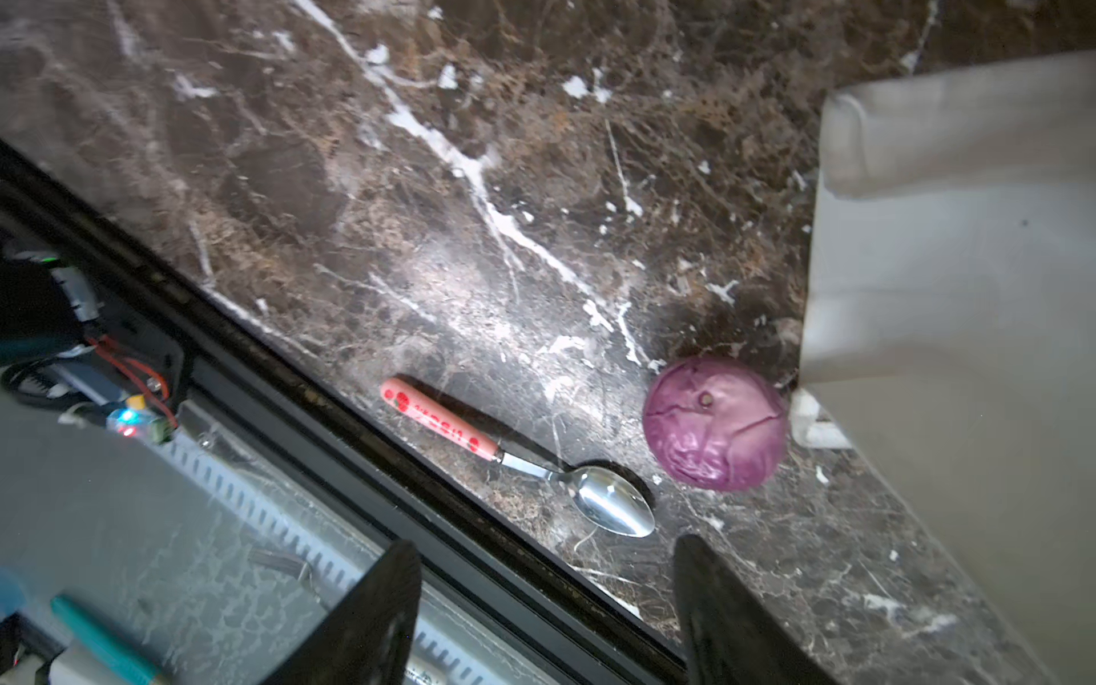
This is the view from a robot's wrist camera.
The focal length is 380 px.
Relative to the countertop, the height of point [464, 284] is 0 millimetres.
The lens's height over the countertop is 197 millimetres.
